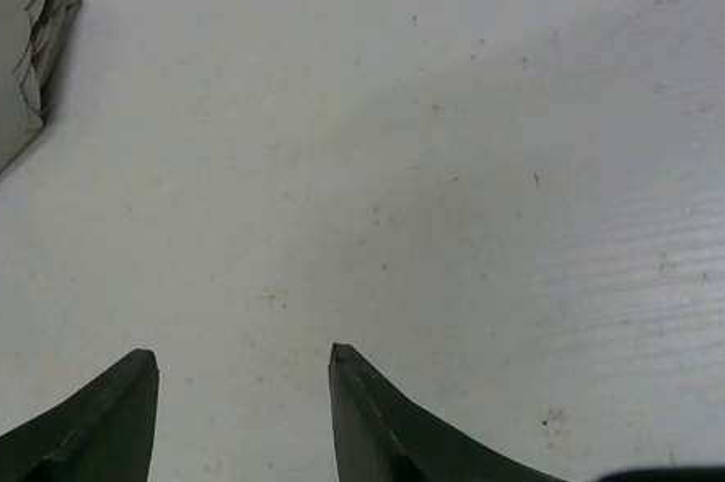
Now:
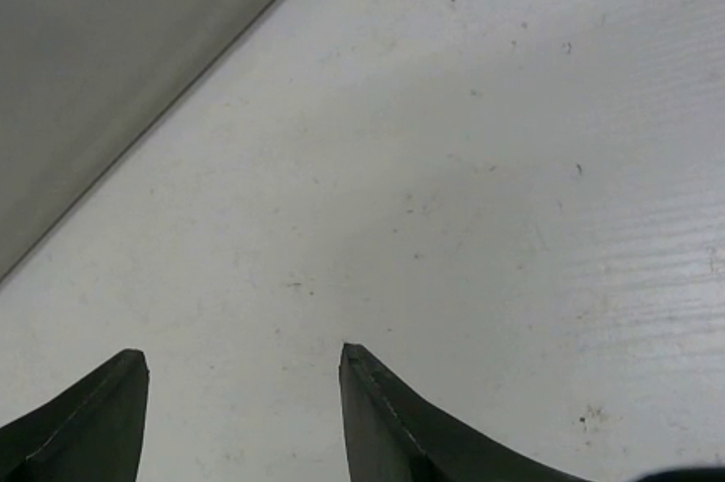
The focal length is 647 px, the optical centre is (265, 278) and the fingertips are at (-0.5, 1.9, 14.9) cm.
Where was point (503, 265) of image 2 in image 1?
[467, 274]
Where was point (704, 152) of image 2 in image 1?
[653, 160]
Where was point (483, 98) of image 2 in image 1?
[443, 112]
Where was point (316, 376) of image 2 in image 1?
[292, 388]
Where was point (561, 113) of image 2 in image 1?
[518, 125]
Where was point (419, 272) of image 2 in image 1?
[387, 282]
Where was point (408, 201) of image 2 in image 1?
[374, 213]
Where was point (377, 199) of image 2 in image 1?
[345, 212]
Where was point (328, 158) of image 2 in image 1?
[297, 173]
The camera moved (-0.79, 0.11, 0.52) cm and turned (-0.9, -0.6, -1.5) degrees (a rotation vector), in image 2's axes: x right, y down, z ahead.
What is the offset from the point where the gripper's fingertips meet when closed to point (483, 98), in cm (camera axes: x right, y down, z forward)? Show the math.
Same point in image 1: (443, 112)
Lens distortion: small
Without the rotation = (443, 112) rotated by (0.9, 0.6, 1.5) degrees = (456, 105)
Shift in x = 456 - 483 = -27 px
Pixels from centre = 456 - 265 = 191 px
Depth = (focal length * move right - pixels from centre * move ahead) / shift = (647 * (-0.79) - 191 * 0.52) / (-27) = (-511.13 - 99.32) / (-27) = -610.45 / (-27) = 22.6 cm
Right of the camera = (x - centre x) * depth / focal length = (483 - 265) * 22.6 / 647 = 7.6 cm
Down from the camera = (y - centre y) * depth / focal length = (98 - 278) * 22.6 / 647 = -6.3 cm
From the fingertips = (right, down, depth) - fingertips = (7.6, -6.3, 22.6) - (-0.5, 1.9, 14.9) = (8.1, -8.2, 7.7) cm
Between the fingers? no
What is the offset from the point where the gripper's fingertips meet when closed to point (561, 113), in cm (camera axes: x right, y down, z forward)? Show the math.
Same point in image 1: (518, 125)
Lens distortion: small
Without the rotation = (518, 125) rotated by (0.9, 0.6, 1.5) degrees = (531, 120)
Shift in x = 531 - 561 = -30 px
Pixels from centre = 531 - 265 = 266 px
Depth = (focal length * move right - pixels from centre * move ahead) / shift = (647 * (-0.79) - 266 * 0.52) / (-30) = (-511.13 - 138.32) / (-30) = -649.45 / (-30) = 21.6 cm
Right of the camera = (x - centre x) * depth / focal length = (561 - 265) * 21.6 / 647 = 9.9 cm
Down from the camera = (y - centre y) * depth / focal length = (113 - 278) * 21.6 / 647 = -5.5 cm
From the fingertips = (right, down, depth) - fingertips = (9.9, -5.5, 21.6) - (-0.5, 1.9, 14.9) = (10.4, -7.4, 6.7) cm
Between the fingers? no
